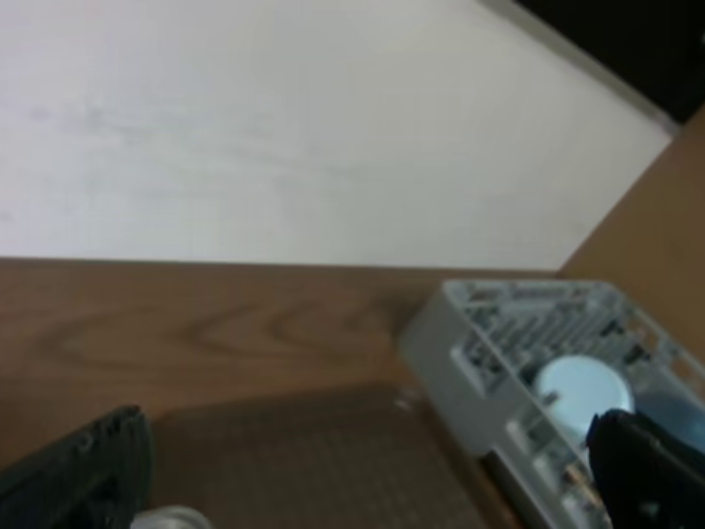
Can you tell how far point (293, 409) is from the camera?

It's roughly 0.443 meters from the lens.

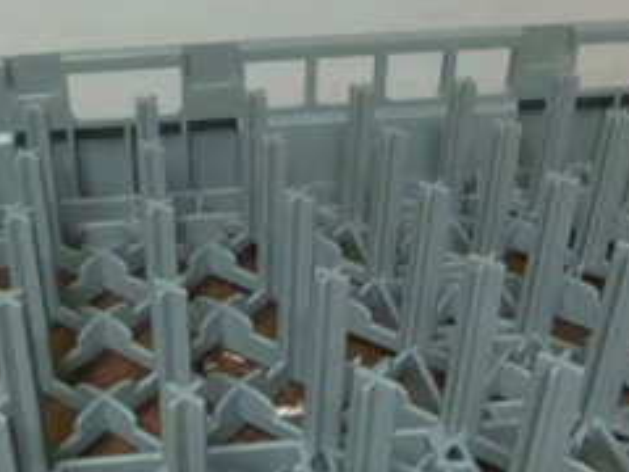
Can you tell how far point (195, 258) is from the camera?

It's roughly 0.418 meters from the lens.

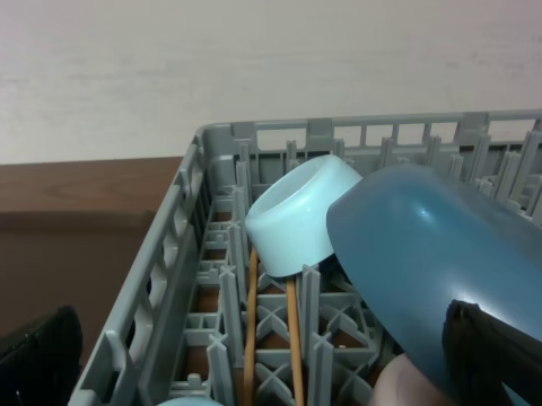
Can you tell how far the light blue cup near (299, 220) is from the camera?

It's roughly 0.265 meters from the lens.

